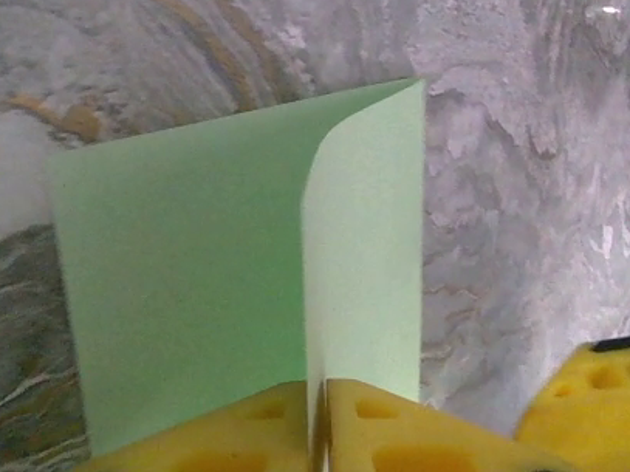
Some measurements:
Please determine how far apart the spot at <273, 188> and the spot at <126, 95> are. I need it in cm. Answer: I'd say 3.4 cm.
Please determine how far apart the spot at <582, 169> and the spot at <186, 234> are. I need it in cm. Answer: I'd say 24.9 cm.
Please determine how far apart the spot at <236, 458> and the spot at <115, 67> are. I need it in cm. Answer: I'd say 5.3 cm.
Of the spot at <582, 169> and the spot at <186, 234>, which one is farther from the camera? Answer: Probably the spot at <582, 169>.
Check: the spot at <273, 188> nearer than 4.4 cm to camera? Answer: no
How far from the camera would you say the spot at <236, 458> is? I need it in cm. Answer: Around 7.2 cm.
